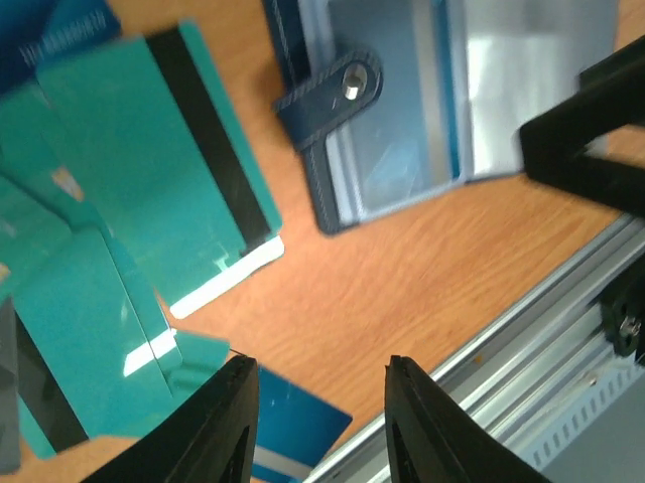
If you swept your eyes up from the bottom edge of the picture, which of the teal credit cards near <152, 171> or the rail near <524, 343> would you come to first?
the rail

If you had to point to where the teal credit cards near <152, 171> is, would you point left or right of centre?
left

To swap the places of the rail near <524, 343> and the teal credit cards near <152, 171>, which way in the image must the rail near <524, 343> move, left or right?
left

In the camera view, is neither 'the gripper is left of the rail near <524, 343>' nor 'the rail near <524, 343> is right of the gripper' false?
yes

